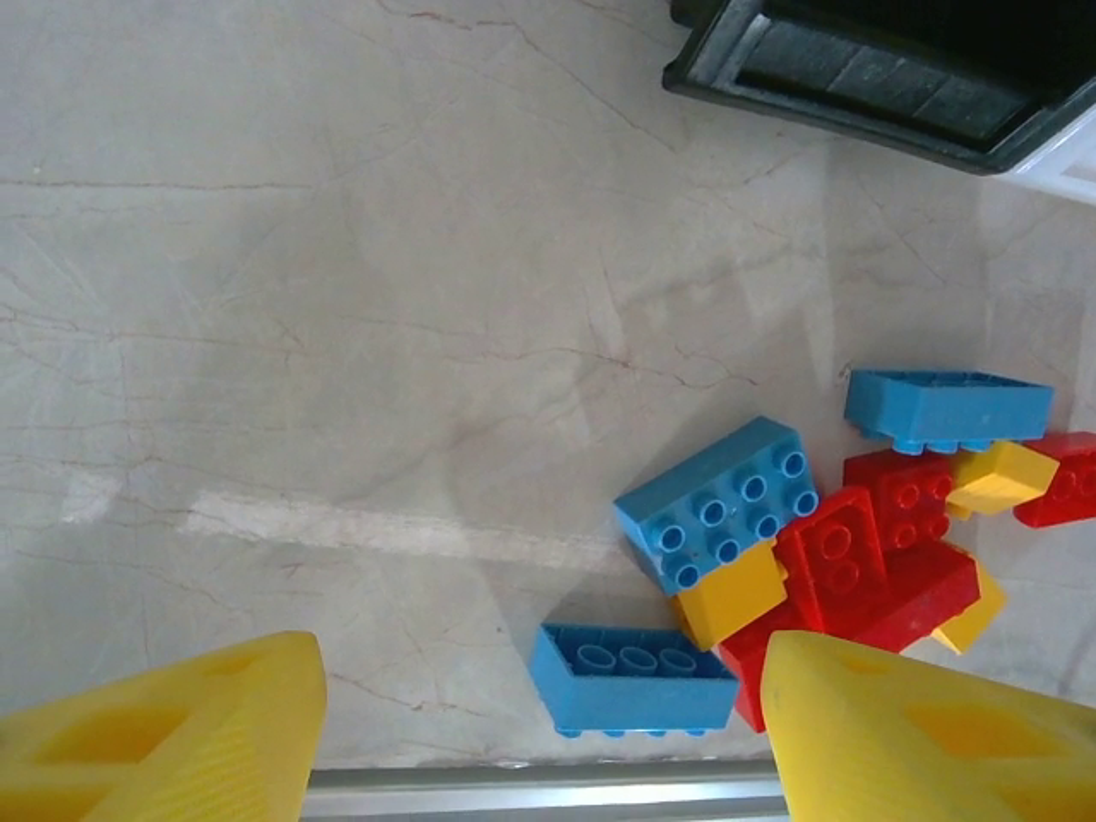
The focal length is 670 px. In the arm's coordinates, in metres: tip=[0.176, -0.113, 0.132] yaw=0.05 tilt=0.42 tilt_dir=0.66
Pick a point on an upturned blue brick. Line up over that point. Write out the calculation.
Upturned blue brick: at (631, 677)
Going straight down, the gripper lands at: (404, 451)
Error right in the image ≈ 0.063 m
Error up in the image ≈ -0.073 m
Image right, in the arm's axes = (cos(yaw), sin(yaw)) = (cos(0.05), sin(0.05)) = (0.999, 0.050)
Image up, in the arm's axes = (-sin(yaw), cos(yaw)) = (-0.050, 0.999)
Move = error right × image right + error up × image up = 0.063 × (0.999, 0.050) + (-0.073) × (-0.050, 0.999) = (0.067, -0.070) m
Target = tip + move = (0.176, -0.113) + (0.067, -0.070) = (0.243, -0.183) m
Length of the move = √(0.067² + (-0.070)²) = 0.097 m
Lined up before moving (within 0.02 m)? 0.097 ≥ 0.02, so no
